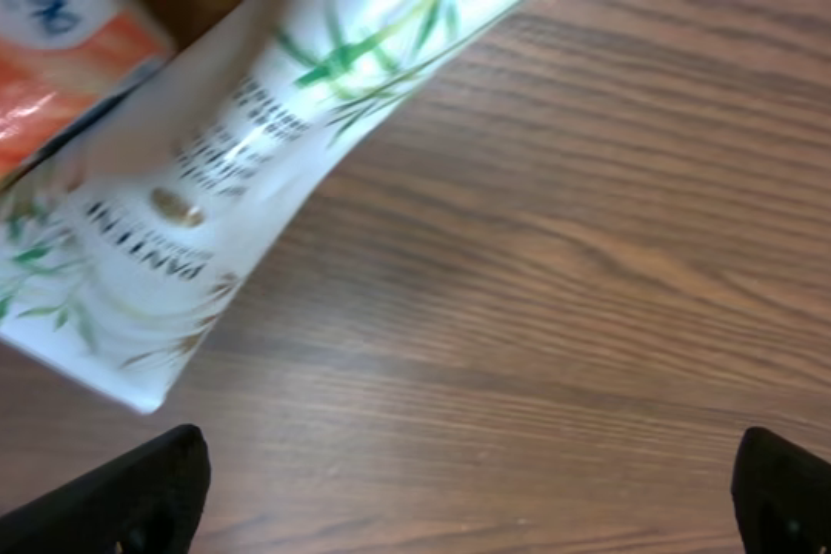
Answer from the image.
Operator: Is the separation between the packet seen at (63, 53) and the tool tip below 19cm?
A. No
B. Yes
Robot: B.
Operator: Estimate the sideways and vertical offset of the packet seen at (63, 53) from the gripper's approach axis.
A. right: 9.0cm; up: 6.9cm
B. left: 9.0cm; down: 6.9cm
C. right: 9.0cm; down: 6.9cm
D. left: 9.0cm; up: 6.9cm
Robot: D.
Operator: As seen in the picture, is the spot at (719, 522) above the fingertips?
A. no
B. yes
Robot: A.
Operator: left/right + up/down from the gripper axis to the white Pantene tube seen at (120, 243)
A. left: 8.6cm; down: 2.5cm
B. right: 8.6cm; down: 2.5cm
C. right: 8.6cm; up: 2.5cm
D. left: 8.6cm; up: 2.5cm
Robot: D.
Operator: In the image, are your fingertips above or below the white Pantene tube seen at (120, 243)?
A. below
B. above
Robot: A.
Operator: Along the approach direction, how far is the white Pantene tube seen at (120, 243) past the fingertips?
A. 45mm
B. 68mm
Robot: A.
